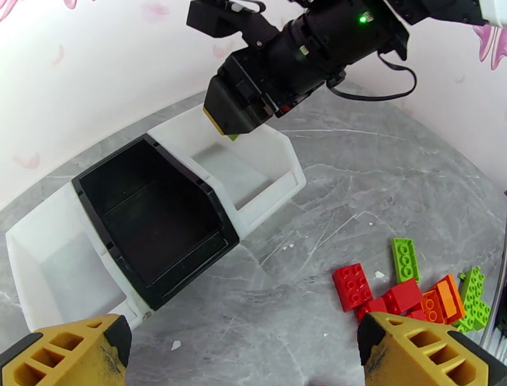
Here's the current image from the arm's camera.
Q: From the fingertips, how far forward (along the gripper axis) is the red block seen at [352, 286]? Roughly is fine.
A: Approximately 0.13 meters.
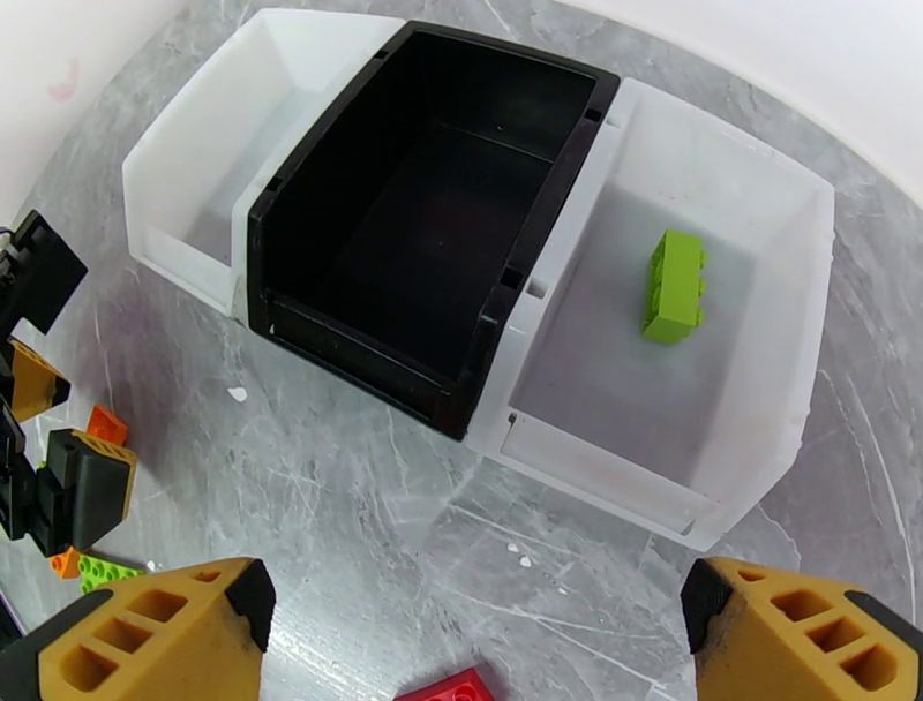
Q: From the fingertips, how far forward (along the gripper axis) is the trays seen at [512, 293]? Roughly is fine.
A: Approximately 0.10 meters.
